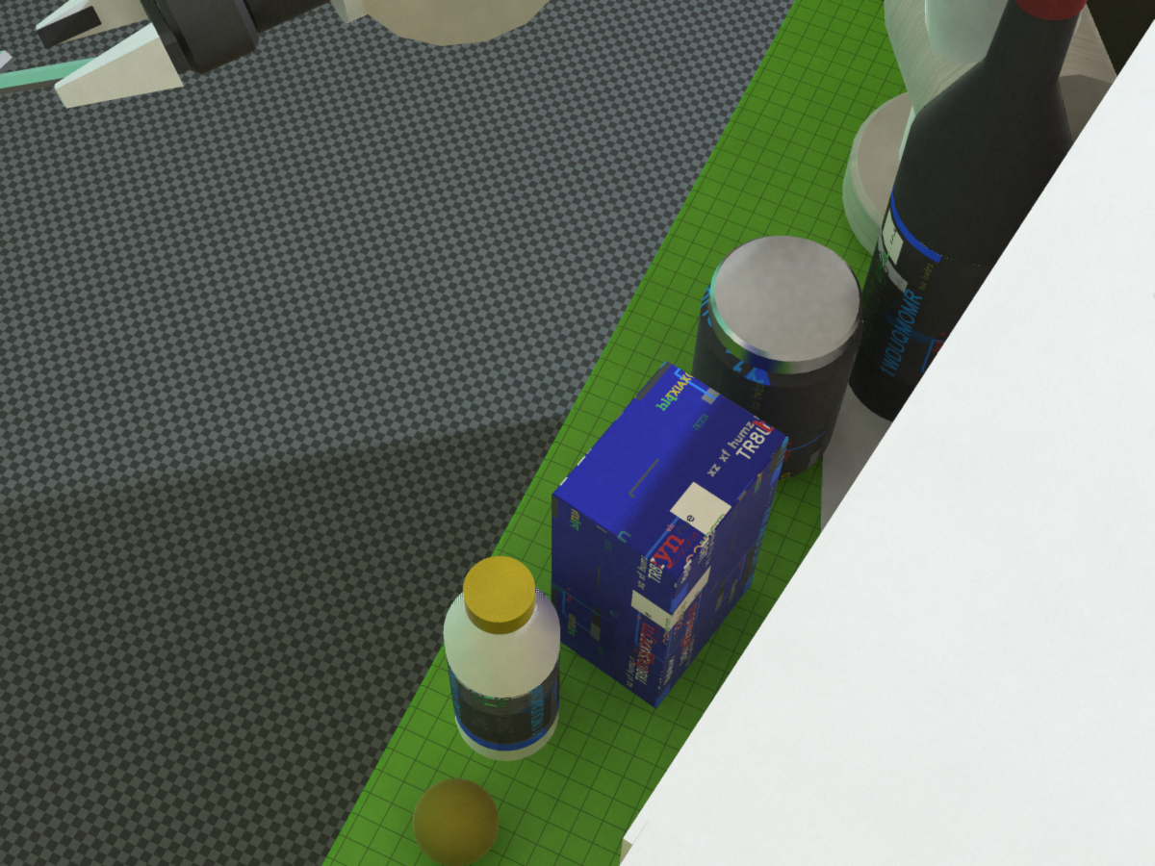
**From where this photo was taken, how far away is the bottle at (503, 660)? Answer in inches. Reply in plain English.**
That's 27.3 inches.

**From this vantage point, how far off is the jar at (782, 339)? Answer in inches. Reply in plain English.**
Estimated at 30.2 inches.

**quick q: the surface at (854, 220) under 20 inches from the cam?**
Nope.

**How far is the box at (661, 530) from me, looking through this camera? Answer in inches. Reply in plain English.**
26.8 inches.

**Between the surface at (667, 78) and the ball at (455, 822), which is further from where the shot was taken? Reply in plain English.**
The surface at (667, 78), I'd say.

